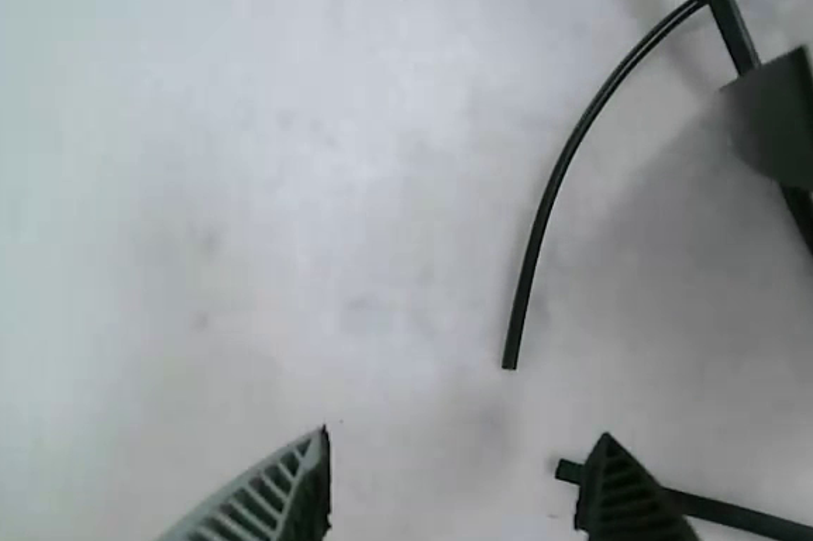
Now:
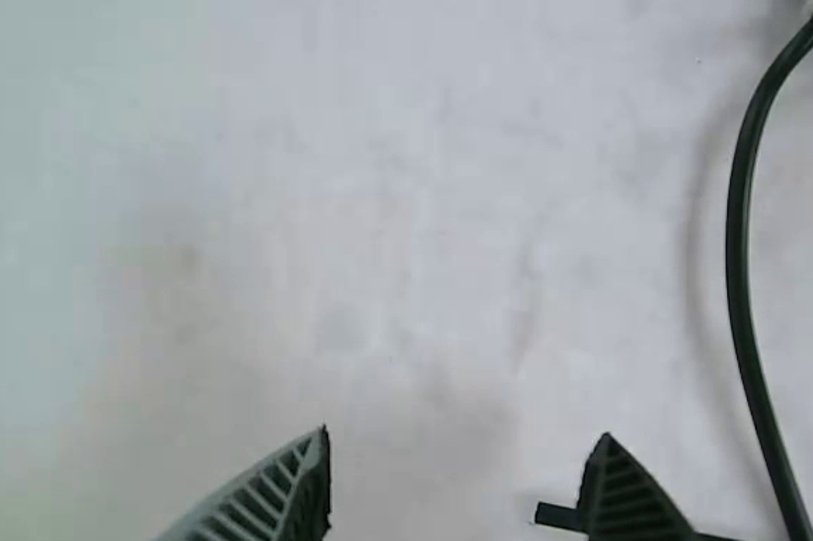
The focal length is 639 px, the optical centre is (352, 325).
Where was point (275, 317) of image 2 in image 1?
[293, 306]
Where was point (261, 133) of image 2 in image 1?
[279, 121]
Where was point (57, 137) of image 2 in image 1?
[72, 125]
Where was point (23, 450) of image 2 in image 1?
[38, 438]
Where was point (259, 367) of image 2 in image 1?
[277, 356]
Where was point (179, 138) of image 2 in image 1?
[196, 126]
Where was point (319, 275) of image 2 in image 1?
[337, 264]
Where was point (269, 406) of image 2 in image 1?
[287, 395]
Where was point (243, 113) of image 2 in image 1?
[261, 101]
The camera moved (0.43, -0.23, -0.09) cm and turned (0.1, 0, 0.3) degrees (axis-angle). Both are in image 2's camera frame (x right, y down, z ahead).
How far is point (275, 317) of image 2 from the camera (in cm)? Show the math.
In image 1: (293, 306)
Lens distortion: small
Without the rotation = (293, 306) rotated by (-0.1, 0, -0.3) degrees = (293, 307)
Shift in x = 293 − 275 = 18 px
Pixels from centre = 293 − 352 = -59 px
Depth = (focal length × move right − pixels from centre × move ahead) ÷ shift = (639 × 0.43 − (-59) × (-0.09)) ÷ 18 = (274.77 − 5.31) ÷ 18 = 269.46 ÷ 18 = 15.0 cm
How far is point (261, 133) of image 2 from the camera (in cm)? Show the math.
In image 1: (279, 121)
Lens distortion: small
Without the rotation = (279, 121) rotated by (-0.1, 0, -0.3) degrees = (278, 123)
Shift in x = 278 − 261 = 17 px
Pixels from centre = 278 − 352 = -74 px
Depth = (focal length × move right − pixels from centre × move ahead) ÷ shift = (639 × 0.43 − (-74) × (-0.09)) ÷ 17 = (274.77 − 6.66) ÷ 17 = 268.11 ÷ 17 = 15.8 cm
